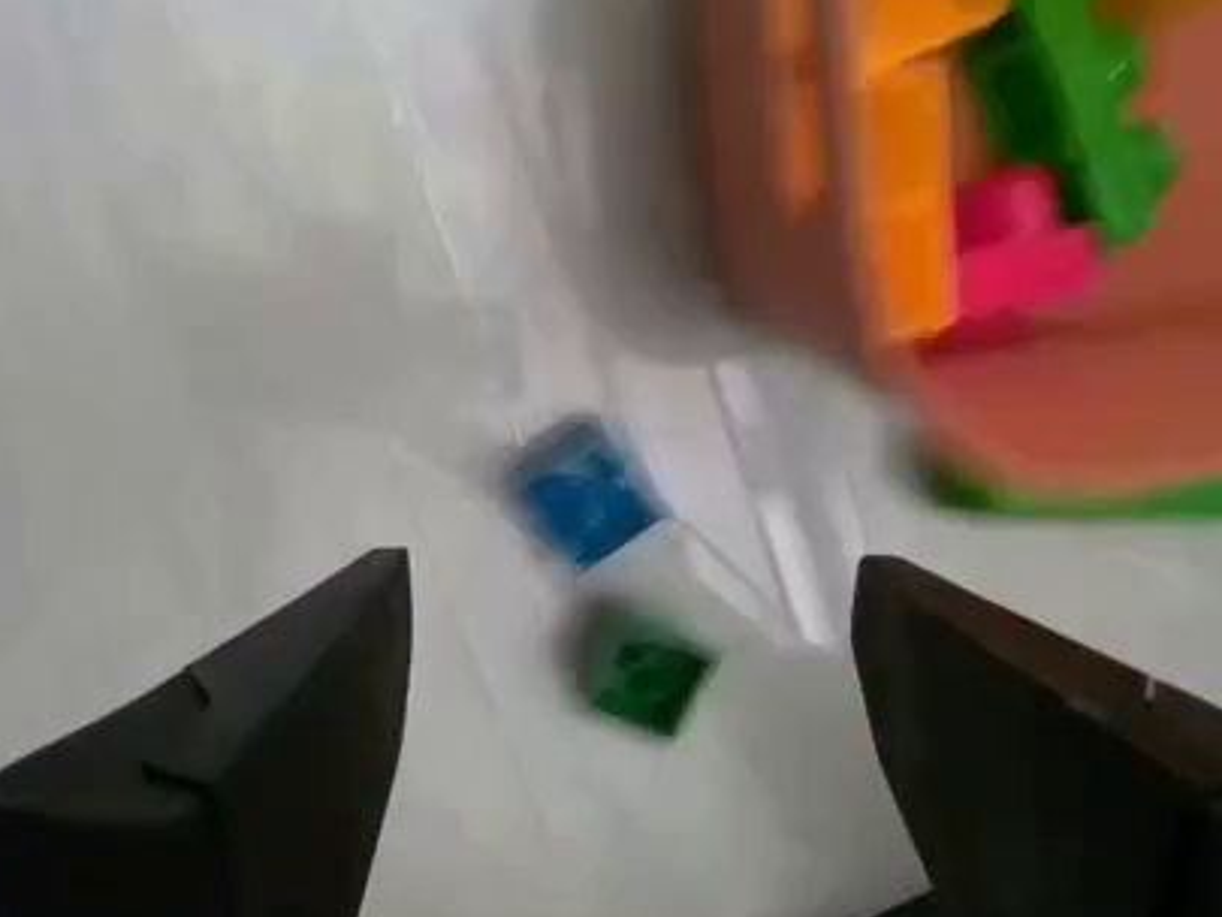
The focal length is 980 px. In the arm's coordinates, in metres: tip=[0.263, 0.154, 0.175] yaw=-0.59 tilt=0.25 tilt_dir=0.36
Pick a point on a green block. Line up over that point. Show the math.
Green block: at (1051, 61)
Spot straight below the gripper: (501, 403)
Offset right in the picture ≈ 0.154 m
Offset up in the picture ≈ 0.097 m
Picture right, in the arm's axes = (cos(yaw), sin(yaw)) = (cos(-0.59), sin(-0.59)) = (0.831, -0.556)
Picture up, in the arm's axes = (-sin(yaw), cos(yaw)) = (0.556, 0.831)
Move = offset right · picture right + offset up · picture up = 0.154 · (0.831, -0.556) + 0.097 · (0.556, 0.831) = (0.182, -0.005) m
New position = tip + move = (0.263, 0.154) + (0.182, -0.005) = (0.445, 0.149) m
Length of the move = √(0.182² + (-0.005)²) = 0.182 m
Lined up before the move (within 0.02 m)? 0.182 ≥ 0.02, so no
